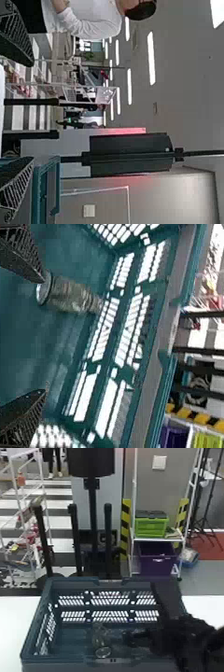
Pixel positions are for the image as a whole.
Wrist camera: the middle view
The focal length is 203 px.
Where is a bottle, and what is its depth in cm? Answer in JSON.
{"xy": [70, 296], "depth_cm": 40.2}
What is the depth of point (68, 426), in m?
0.401
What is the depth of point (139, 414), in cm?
29.8
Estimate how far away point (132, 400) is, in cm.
31.6
